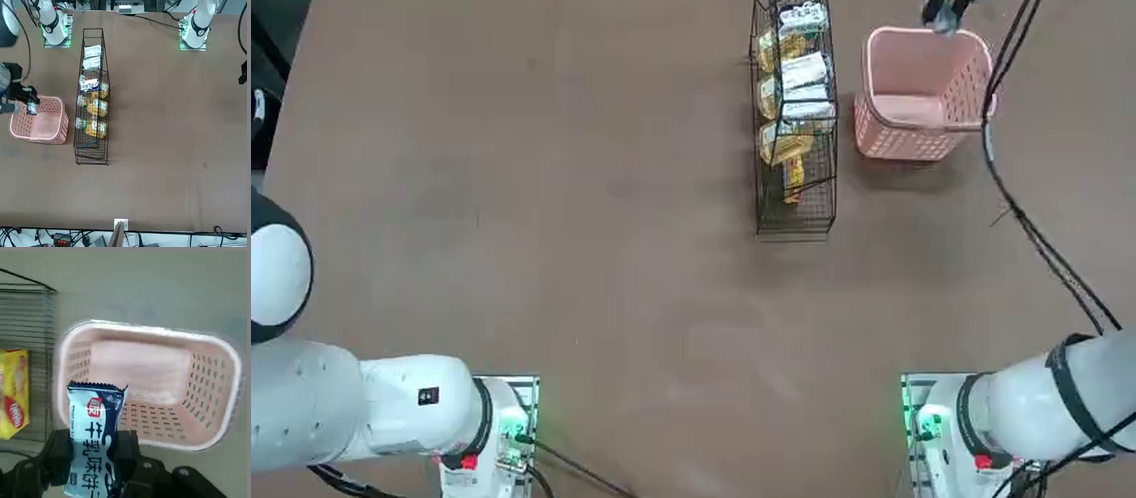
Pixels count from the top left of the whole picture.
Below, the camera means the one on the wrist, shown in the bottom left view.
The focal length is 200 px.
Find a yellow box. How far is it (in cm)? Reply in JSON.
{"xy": [9, 393], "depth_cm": 44.6}
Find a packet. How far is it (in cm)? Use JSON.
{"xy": [95, 429], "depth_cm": 11.9}
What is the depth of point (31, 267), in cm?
46.2
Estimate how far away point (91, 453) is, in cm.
12.1
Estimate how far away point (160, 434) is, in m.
0.371
